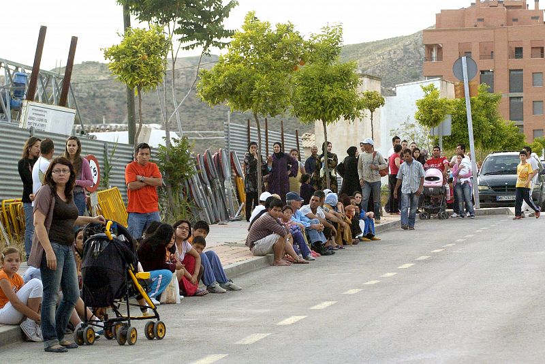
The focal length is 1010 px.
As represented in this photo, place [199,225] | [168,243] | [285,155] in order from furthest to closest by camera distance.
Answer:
[285,155] > [199,225] > [168,243]

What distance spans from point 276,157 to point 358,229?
3.70 m

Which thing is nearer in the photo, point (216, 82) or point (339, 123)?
point (216, 82)

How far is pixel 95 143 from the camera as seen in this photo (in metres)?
21.3

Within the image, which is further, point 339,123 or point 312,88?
point 339,123

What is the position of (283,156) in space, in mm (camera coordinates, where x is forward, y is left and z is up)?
(23750, -263, 598)

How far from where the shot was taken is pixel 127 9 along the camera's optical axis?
2495 centimetres

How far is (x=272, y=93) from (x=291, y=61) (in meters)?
1.45

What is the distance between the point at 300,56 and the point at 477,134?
145 ft

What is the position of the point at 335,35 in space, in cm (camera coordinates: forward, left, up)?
(2417, -150, 350)

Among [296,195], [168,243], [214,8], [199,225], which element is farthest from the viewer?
[214,8]

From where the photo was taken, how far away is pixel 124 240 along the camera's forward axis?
370 inches

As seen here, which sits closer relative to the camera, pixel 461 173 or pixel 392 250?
pixel 392 250

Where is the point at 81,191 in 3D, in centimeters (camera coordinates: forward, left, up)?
(1464, 276, -13)

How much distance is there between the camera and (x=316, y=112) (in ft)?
79.7

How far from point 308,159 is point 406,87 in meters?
39.1

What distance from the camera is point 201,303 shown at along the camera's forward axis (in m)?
12.3

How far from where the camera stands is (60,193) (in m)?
9.00

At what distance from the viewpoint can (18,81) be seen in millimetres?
25625

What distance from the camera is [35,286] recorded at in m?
9.84

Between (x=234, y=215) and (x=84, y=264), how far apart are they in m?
17.5

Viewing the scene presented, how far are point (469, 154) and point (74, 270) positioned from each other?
31.3 metres

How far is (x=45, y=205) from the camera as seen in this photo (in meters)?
8.81
